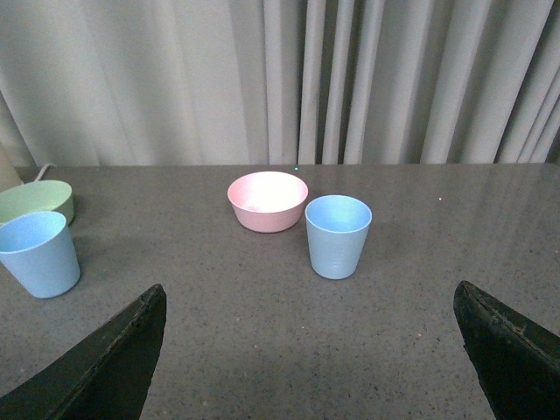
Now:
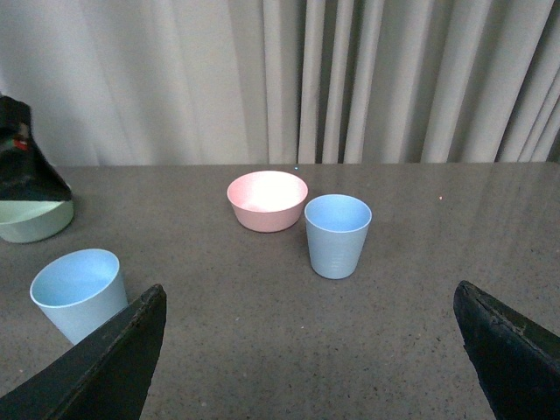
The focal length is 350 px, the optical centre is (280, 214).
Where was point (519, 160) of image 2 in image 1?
[518, 161]
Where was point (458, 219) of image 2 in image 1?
[458, 219]
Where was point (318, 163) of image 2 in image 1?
[318, 163]
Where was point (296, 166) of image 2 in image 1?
[296, 167]
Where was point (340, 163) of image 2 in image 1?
[340, 164]
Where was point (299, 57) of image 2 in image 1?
[299, 58]
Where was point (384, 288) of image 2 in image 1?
[384, 288]
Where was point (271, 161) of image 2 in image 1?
[271, 162]
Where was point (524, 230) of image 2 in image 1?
[523, 231]
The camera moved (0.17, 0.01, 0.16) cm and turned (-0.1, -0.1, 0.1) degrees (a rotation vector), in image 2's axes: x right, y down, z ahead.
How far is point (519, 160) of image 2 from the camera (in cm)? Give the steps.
Same point in image 1: (518, 161)
Lens distortion: small
With the camera's turn undone = (518, 161) rotated by (0.1, 0.1, -0.1) degrees = (519, 160)
Shift in x = 519 - 519 = 0 px, too small to triangulate
Estimated depth ≈ 67.5 cm
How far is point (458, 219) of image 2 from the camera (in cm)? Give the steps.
Same point in image 1: (458, 219)
Lens distortion: small
With the camera's turn undone = (458, 219) rotated by (0.1, 0.1, -0.1) degrees = (459, 218)
Shift in x = 459 - 458 = 1 px, too small to triangulate
Estimated depth ≈ 52.6 cm
